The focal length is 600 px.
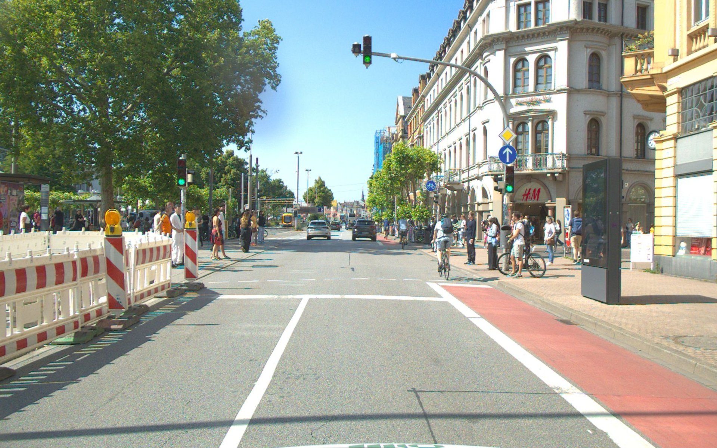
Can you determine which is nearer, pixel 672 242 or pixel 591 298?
pixel 591 298

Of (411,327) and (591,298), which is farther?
(591,298)

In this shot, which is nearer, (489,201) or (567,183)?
(567,183)

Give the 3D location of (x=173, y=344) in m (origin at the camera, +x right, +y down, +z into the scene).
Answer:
(-2.34, 1.45, 7.39)

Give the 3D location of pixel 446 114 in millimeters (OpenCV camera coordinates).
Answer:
(7782, -9590, 57455)

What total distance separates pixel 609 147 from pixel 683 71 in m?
21.8

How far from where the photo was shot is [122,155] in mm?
31205

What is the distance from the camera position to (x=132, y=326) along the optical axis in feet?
28.5

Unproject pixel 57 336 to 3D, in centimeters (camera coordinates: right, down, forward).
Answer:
(-365, 132, 717)

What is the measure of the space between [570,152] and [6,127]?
101 feet

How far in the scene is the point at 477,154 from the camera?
42868 mm

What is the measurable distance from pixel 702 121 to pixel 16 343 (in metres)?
17.7

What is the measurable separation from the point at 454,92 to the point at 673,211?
1443 inches

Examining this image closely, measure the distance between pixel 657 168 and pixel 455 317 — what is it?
11.4 meters

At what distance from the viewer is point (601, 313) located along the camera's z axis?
384 inches

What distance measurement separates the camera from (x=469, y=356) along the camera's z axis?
6.88 meters

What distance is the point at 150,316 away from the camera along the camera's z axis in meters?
9.46

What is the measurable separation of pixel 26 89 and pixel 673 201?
26088 millimetres

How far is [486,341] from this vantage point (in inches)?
306

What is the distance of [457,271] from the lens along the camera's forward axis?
61.5 ft

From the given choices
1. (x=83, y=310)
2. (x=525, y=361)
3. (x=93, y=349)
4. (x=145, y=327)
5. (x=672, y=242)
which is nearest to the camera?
(x=525, y=361)

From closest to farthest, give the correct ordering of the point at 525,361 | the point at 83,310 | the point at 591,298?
1. the point at 525,361
2. the point at 83,310
3. the point at 591,298

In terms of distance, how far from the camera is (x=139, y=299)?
10132mm
